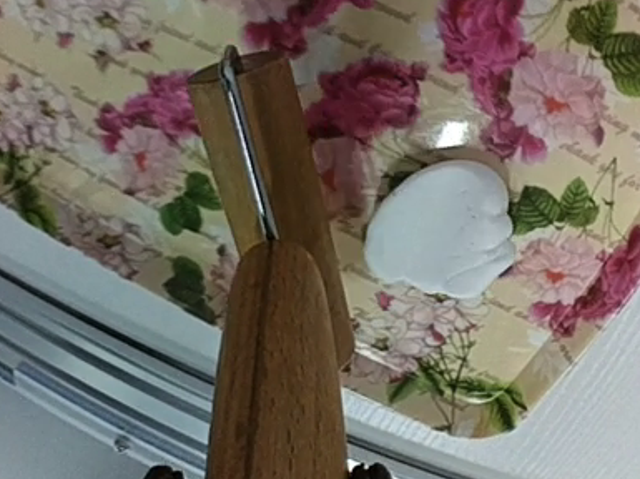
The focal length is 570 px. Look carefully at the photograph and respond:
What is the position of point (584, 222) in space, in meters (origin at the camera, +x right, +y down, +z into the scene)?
(0.095, -0.005, 0.191)

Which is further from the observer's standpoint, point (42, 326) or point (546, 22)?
point (42, 326)

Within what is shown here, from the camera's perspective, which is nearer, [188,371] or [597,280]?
[597,280]

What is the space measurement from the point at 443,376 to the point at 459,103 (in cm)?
12.0

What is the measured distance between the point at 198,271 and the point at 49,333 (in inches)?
4.75

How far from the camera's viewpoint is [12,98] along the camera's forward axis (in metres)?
0.237

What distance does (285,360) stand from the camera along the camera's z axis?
10.9cm

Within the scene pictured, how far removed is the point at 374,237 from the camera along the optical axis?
210mm

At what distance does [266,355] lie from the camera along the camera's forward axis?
110 mm

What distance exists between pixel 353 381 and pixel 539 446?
0.098 metres

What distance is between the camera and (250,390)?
0.338ft

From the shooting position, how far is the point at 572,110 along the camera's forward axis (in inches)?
6.83

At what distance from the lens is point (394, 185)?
8.02 inches

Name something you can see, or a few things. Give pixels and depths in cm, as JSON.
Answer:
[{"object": "brown wooden rolling pin", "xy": [298, 185], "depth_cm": 15.6}, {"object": "dough", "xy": [441, 228], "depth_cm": 20.3}, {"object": "rectangular cream floral tray", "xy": [90, 17], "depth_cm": 20.3}]

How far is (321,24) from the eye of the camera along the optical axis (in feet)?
0.596

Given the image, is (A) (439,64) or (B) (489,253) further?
(B) (489,253)

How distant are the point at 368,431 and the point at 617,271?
14.4 centimetres

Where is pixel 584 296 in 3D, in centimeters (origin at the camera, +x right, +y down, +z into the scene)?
(10.2, 2.3, 20.5)
